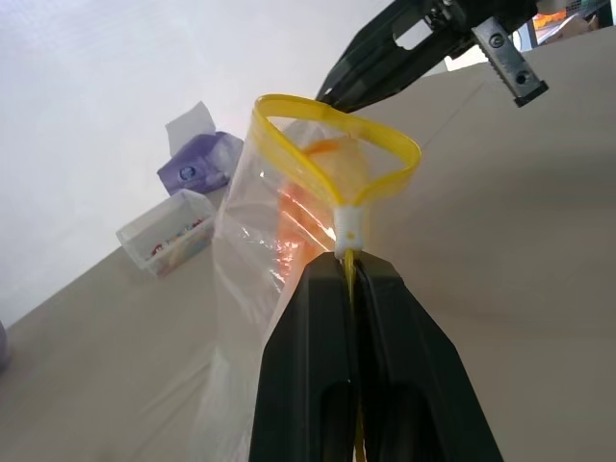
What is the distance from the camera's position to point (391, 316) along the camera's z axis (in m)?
0.068

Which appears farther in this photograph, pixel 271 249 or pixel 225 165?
pixel 225 165

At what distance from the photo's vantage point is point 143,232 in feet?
1.622

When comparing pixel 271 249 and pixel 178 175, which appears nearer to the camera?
pixel 271 249

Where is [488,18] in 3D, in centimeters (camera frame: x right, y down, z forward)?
(8.1, -9.9, 17.2)

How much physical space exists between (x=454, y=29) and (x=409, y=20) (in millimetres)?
22

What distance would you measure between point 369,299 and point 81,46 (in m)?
0.793

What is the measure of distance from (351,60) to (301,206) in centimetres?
9.4

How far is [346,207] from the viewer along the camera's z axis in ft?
0.322

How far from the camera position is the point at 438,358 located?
0.063 m

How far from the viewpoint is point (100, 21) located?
0.666m

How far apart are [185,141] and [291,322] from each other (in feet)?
2.042

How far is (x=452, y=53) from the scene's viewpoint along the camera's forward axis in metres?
0.187

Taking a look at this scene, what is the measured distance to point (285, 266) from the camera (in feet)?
0.459

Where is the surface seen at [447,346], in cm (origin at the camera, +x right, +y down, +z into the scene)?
(2.4, 1.9, 6.5)

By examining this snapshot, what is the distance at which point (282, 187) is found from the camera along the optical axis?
0.135 m

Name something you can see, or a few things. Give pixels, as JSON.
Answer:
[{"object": "crinkly clear plastic bag", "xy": [259, 251]}]

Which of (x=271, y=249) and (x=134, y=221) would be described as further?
(x=134, y=221)
